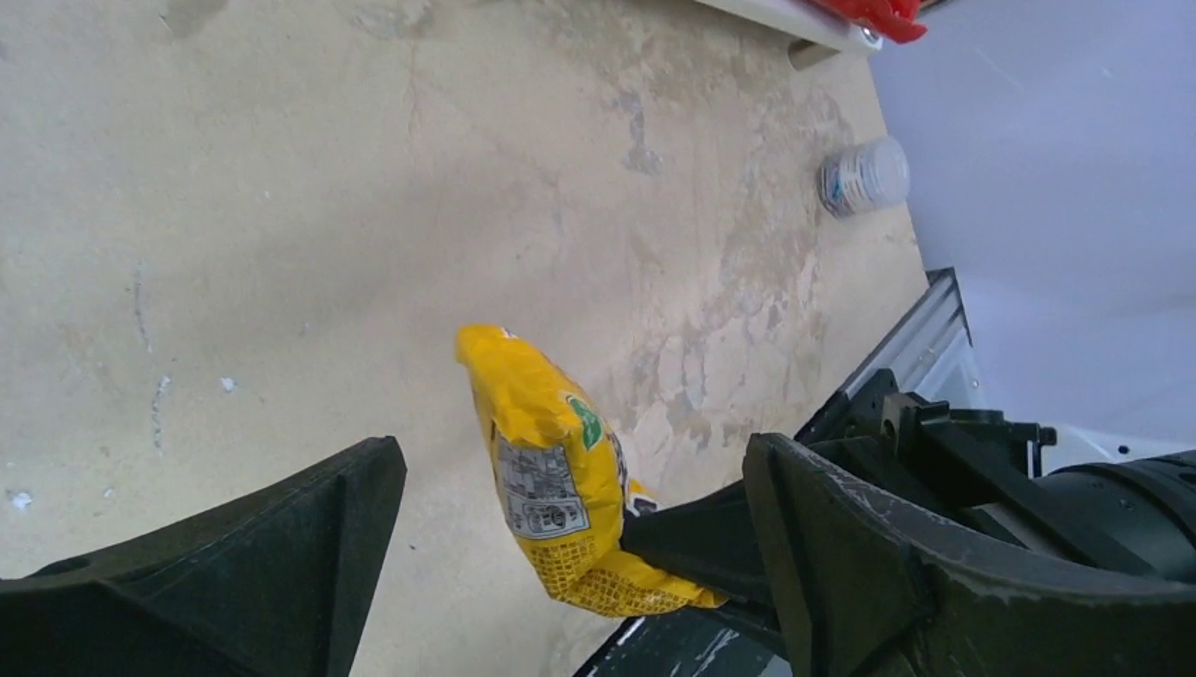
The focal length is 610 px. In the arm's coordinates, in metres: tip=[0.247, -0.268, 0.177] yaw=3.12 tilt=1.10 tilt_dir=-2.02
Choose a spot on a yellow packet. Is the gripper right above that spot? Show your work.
Yellow packet: at (566, 487)
Where the gripper would land: (562, 445)
Error right in the picture ~ 0.004 m
Error up in the picture ~ -0.011 m
Picture right, in the arm's axes = (cos(yaw), sin(yaw)) = (cos(3.12), sin(3.12)) = (-1.000, 0.022)
Picture up, in the arm's axes = (-sin(yaw), cos(yaw)) = (-0.022, -1.000)
Move = error right * picture right + error up * picture up = 0.004 * (-1.000, 0.022) + (-0.011) * (-0.022, -1.000) = (-0.004, 0.011) m
New position = tip + move = (0.247, -0.268) + (-0.004, 0.011) = (0.243, -0.257) m
Distance to move = sqrt((-0.004)**2 + 0.011**2) = 0.012 m
Lined up (within 0.02 m)? 0.012 < 0.02, so yes
